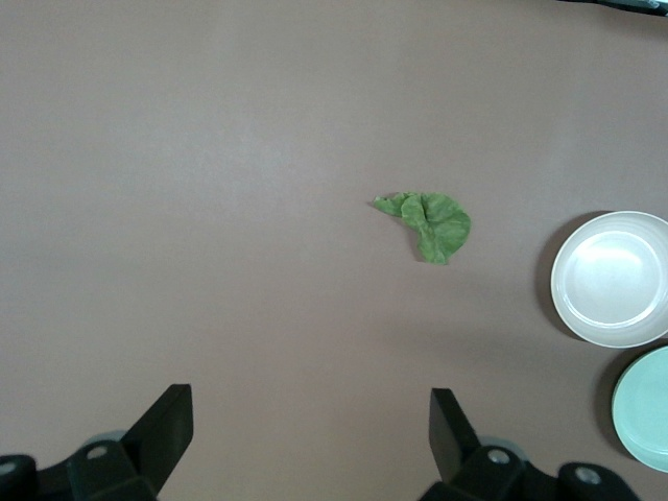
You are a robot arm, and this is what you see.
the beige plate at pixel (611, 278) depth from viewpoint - 0.591 meters
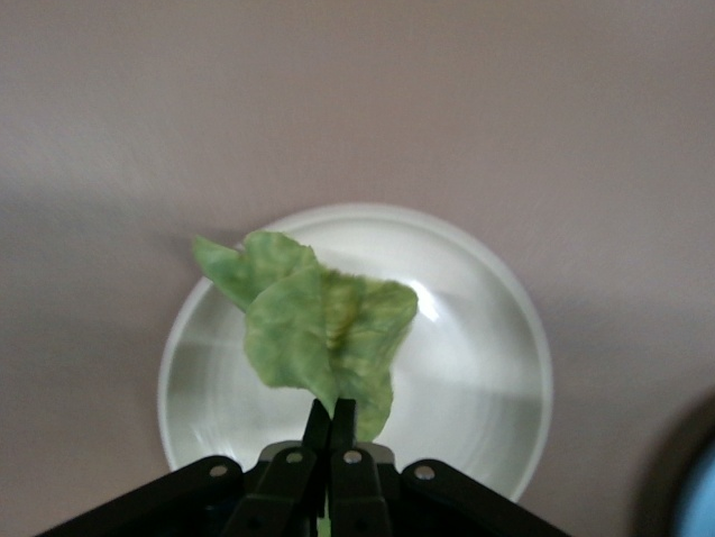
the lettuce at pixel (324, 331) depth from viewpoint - 0.193 meters
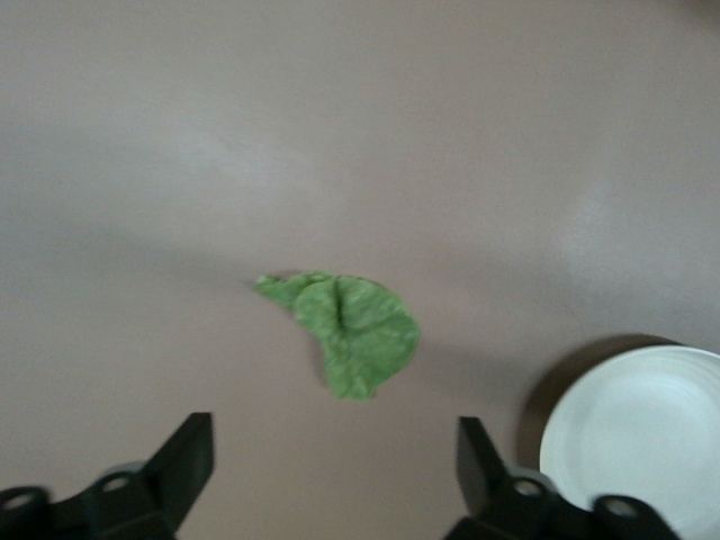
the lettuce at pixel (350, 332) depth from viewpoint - 0.371 meters
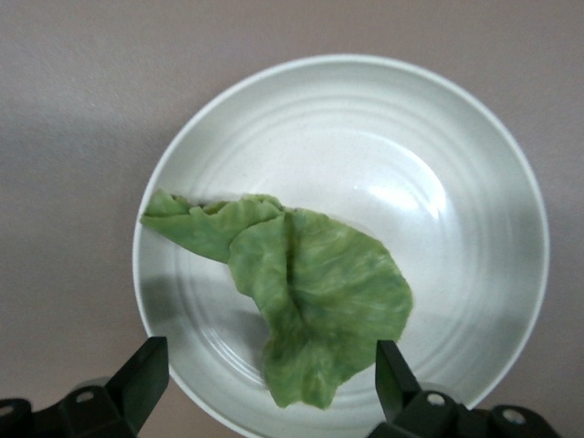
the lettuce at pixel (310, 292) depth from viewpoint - 0.174 meters
